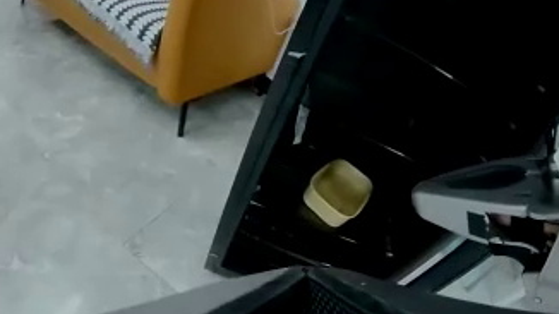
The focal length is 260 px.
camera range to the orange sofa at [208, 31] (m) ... 0.67
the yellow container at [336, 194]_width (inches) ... 5
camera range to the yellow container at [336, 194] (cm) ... 54
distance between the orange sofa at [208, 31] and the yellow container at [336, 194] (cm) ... 56
